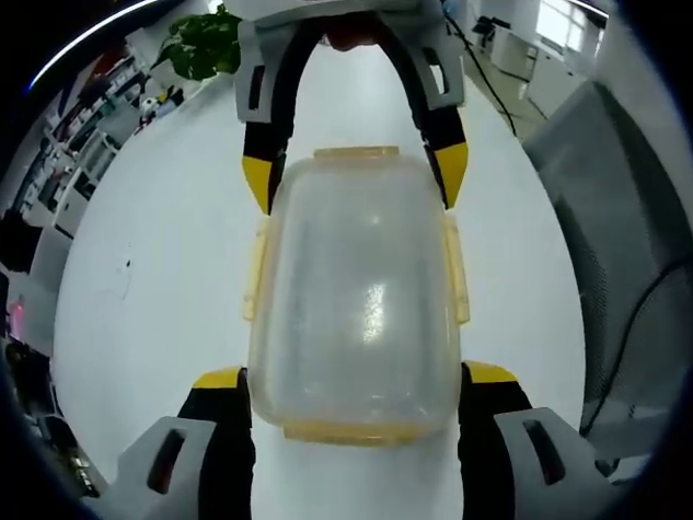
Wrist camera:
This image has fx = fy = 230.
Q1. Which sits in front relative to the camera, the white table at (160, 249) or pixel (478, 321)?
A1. pixel (478, 321)

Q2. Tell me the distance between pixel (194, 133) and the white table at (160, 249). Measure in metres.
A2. 0.283

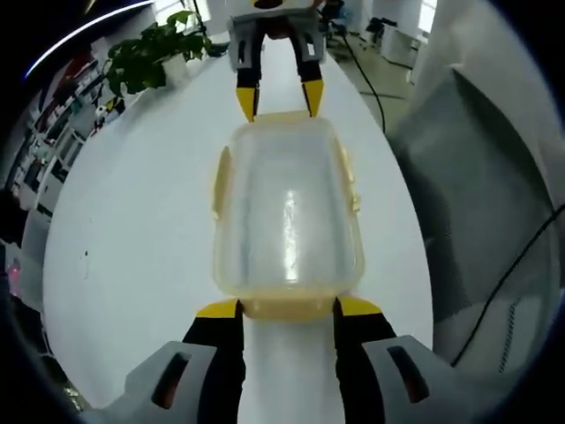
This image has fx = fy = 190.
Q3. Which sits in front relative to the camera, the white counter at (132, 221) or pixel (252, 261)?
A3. pixel (252, 261)

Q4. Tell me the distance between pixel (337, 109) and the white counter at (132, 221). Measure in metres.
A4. 0.409

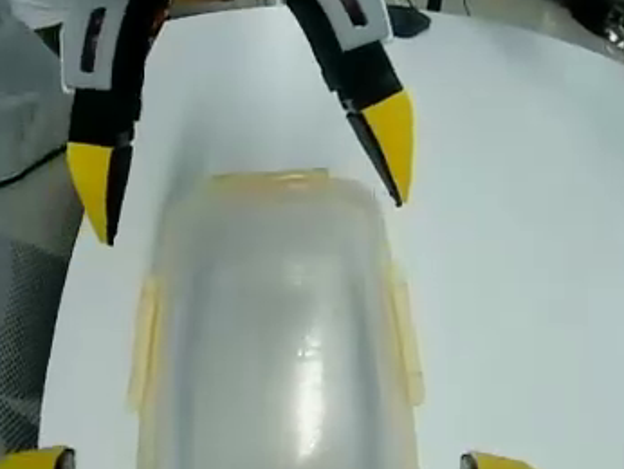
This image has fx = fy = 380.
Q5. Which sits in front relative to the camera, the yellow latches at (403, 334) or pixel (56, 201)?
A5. yellow latches at (403, 334)

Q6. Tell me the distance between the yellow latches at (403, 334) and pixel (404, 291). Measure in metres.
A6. 0.030

